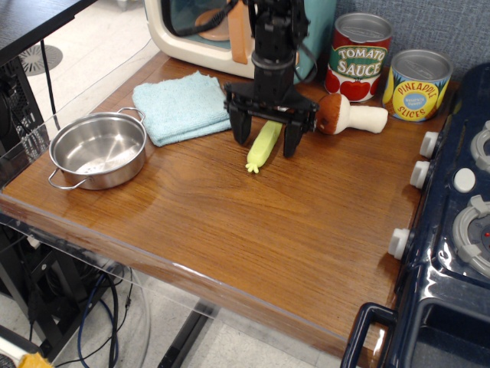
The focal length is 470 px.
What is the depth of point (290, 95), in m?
0.469
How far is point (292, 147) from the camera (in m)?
0.487
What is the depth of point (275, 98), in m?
0.454
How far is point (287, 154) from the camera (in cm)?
49.7
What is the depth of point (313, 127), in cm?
46.9
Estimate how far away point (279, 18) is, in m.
0.416
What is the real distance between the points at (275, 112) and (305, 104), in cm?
3.5
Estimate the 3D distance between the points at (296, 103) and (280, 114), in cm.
2.3
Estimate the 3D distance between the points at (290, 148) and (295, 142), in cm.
1.1
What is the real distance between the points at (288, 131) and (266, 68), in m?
0.075
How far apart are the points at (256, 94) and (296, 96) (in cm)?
4.1
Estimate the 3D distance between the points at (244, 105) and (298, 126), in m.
0.063
